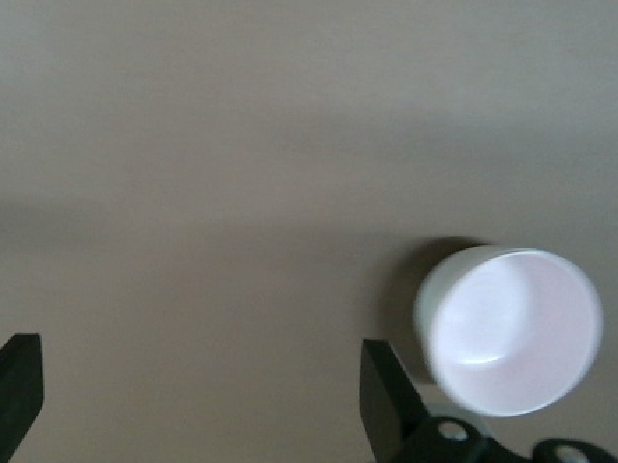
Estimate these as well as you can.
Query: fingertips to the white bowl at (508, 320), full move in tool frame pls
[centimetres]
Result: Right 21 cm, down 7 cm and forward 22 cm
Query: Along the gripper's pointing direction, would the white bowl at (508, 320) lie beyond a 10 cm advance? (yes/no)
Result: Yes
